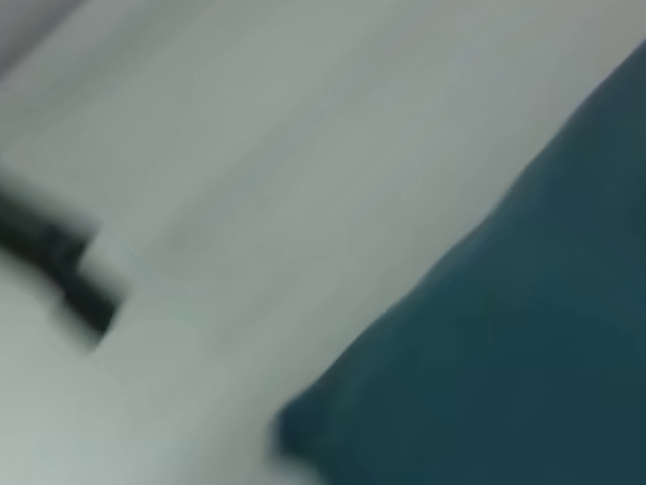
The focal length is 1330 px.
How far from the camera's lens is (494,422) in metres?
0.409

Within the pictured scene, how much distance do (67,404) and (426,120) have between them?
0.184 meters

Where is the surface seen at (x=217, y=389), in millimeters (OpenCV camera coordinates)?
(-39, 54, 490)

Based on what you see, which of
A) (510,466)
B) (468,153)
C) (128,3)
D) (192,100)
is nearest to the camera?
(510,466)

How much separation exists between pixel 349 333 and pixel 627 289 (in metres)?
0.098

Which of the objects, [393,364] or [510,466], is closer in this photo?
[510,466]

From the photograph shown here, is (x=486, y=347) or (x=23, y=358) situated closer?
(x=486, y=347)

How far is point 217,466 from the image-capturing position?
460 mm

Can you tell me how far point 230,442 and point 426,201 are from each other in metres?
0.115

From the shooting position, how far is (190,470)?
46.6 centimetres

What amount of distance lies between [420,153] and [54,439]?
0.601 ft

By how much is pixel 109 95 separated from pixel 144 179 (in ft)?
0.328

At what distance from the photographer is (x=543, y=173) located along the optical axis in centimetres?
47.7

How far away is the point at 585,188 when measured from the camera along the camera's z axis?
46.1 centimetres

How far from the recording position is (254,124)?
24.02 inches

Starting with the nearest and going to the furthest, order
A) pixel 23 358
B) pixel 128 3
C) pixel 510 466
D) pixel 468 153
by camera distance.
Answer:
1. pixel 510 466
2. pixel 468 153
3. pixel 23 358
4. pixel 128 3

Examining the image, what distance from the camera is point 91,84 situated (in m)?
0.733

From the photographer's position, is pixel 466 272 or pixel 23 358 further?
pixel 23 358

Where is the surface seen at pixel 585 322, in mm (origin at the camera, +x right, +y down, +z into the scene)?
(80, 25, 420)

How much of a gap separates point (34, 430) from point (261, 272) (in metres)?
0.115

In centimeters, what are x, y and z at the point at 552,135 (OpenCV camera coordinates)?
(8.0, -3.7, 49.0)

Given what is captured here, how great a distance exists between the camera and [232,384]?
19.16 inches

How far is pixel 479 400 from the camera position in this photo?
41.8cm
